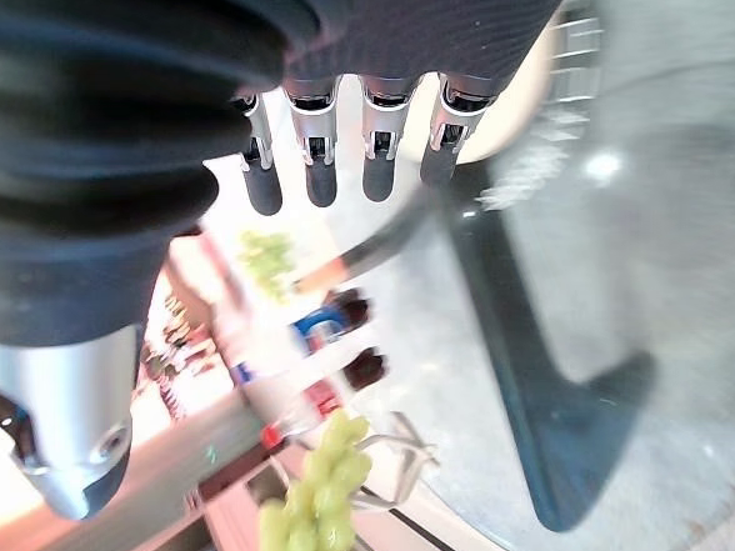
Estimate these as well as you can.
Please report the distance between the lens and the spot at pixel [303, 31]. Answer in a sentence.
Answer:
The spot at pixel [303, 31] appears at a camera distance of 6.1cm.
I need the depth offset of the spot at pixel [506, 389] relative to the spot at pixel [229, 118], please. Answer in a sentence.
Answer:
Measured from the camera, the spot at pixel [506, 389] sits behind the spot at pixel [229, 118] by 43.5cm.
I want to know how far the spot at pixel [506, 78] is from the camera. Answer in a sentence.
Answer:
The spot at pixel [506, 78] is at a depth of 10.0cm.
